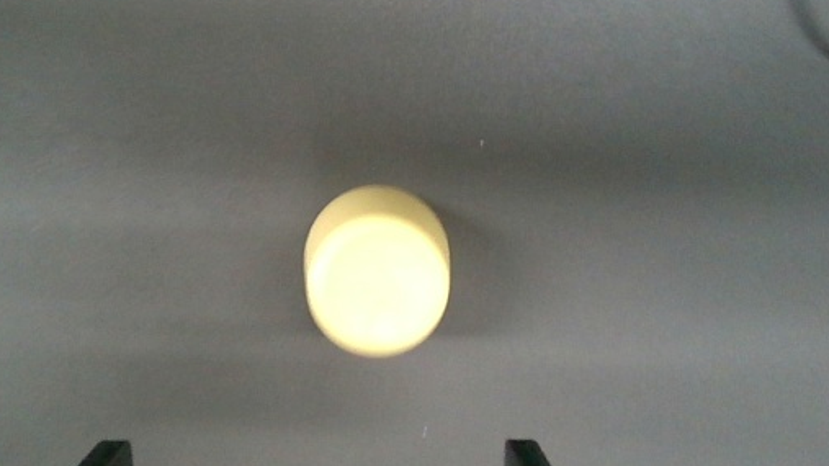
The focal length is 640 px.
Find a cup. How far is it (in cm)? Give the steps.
Position in the image: (378, 270)
Endpoints: (303, 271), (450, 271)
Span in the image = 450 − 303 = 147 px
Physical span ≈ 6.0 cm
Depth = focal length × physical span / span in the image = 640 × 6.0 / 147 = 26.1 cm
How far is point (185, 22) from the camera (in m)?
0.328
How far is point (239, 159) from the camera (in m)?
0.336
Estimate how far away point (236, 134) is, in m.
0.335
